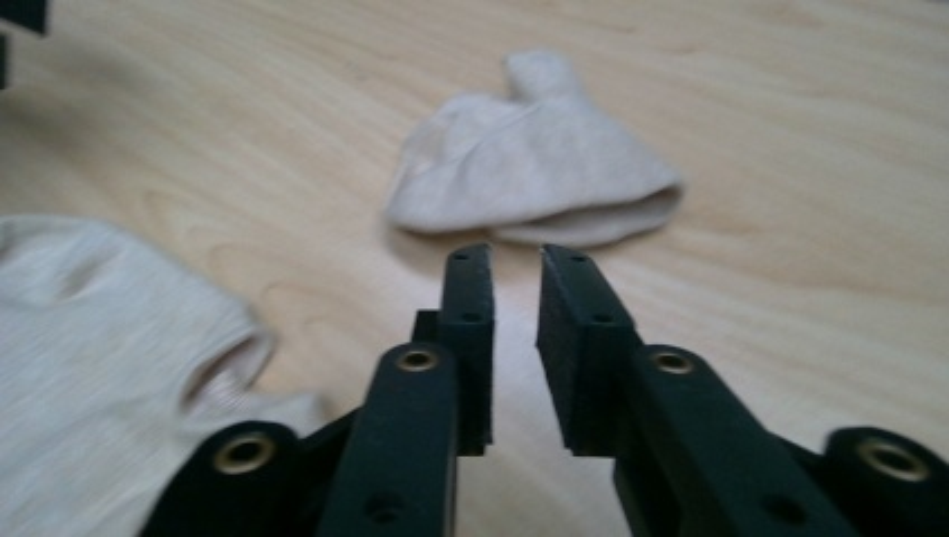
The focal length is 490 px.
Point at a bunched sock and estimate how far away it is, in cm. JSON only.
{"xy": [531, 157], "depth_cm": 16.7}
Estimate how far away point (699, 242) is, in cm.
17.5
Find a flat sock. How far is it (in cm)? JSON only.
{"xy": [101, 356], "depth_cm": 15.2}
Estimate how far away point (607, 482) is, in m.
0.129
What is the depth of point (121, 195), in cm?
19.3
